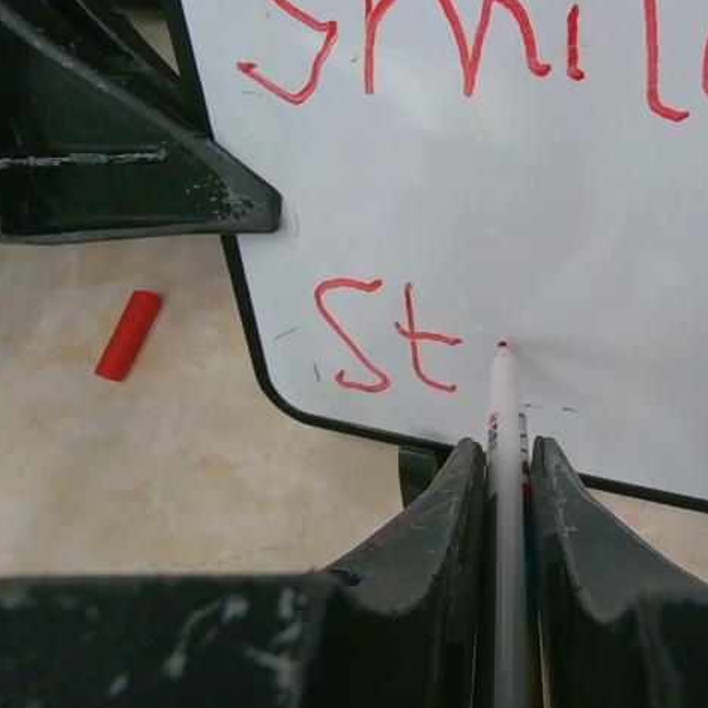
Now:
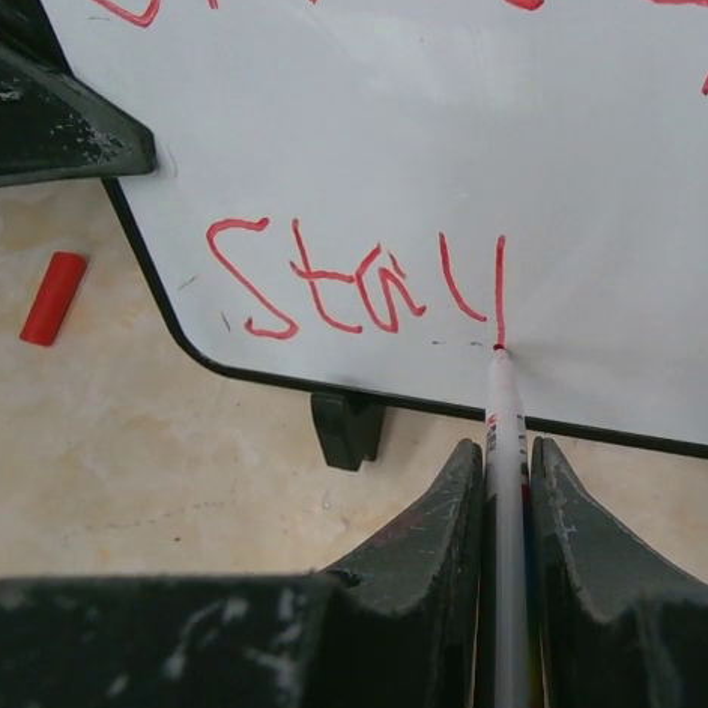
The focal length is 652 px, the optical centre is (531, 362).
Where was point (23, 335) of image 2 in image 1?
[97, 370]
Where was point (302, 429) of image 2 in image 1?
[381, 479]
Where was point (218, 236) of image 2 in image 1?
[327, 293]
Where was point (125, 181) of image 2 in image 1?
[244, 238]
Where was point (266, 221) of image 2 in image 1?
[379, 283]
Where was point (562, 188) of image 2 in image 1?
[678, 275]
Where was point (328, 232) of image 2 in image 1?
[438, 297]
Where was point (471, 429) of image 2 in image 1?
hidden
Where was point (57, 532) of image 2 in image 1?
[120, 569]
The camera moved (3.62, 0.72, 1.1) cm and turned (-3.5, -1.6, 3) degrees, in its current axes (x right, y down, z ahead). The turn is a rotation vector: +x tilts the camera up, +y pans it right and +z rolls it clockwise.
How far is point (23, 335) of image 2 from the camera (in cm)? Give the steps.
In image 1: (97, 370)
Lens distortion: too large to triangulate
Depth by eye ≈ 27.4 cm
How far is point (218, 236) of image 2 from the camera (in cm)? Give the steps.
In image 1: (327, 293)
Lens distortion: small
With the camera's turn undone = (327, 293) rotated by (3.5, 1.6, -3) degrees = (341, 264)
Shift in x = 341 - 218 = 123 px
Pixels from centre = 341 - 531 = -190 px
Depth = (focal length * move right - pixels from centre * move ahead) / shift = (652 * 3.62 - (-190) * 1.1) / 123 = (2360.24 - (-209)) / 123 = 2569.24 / 123 = 20.9 cm
